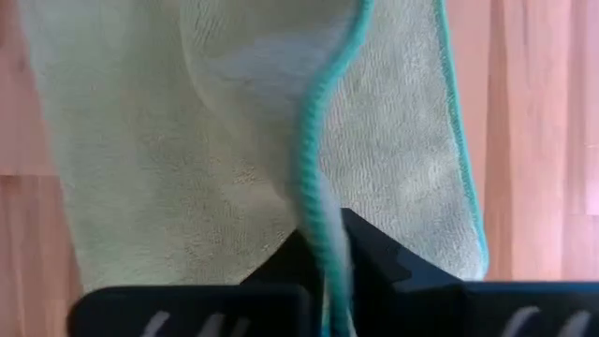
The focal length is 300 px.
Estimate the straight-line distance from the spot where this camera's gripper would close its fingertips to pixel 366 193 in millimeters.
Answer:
56

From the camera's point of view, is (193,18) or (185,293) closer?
(185,293)

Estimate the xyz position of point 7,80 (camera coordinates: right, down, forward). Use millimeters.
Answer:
(-150, -45, 153)

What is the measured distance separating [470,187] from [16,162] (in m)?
0.238

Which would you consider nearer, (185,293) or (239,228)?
(185,293)

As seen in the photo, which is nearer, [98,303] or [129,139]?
[98,303]

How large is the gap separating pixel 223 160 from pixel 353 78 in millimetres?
79

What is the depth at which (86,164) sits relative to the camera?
156 mm

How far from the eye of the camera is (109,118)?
0.508 ft

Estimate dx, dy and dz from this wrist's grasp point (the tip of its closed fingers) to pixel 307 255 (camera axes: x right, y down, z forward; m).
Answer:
(-0.010, 0.001, -0.039)

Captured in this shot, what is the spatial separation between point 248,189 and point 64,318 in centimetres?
12.0

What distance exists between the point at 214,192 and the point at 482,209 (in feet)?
0.469

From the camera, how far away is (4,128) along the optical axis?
0.154m

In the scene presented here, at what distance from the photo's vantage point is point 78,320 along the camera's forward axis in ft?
0.120

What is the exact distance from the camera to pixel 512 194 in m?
0.163

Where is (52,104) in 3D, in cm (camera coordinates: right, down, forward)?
(-12.8, -3.3, 15.4)

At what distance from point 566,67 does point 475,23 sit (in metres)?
0.054

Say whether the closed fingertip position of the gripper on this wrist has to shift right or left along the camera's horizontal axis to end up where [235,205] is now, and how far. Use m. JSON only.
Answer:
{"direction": "left", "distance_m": 0.046}

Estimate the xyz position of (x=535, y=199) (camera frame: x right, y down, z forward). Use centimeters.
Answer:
(12.6, 1.6, 16.3)

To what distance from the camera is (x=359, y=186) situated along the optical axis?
160 mm

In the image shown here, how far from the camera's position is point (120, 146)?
15.6cm

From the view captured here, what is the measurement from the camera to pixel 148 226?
158mm

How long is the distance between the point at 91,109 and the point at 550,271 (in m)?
0.260

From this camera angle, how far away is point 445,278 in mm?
59

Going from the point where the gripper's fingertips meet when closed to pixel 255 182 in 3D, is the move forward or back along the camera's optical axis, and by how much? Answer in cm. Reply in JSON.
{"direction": "forward", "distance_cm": 4.7}
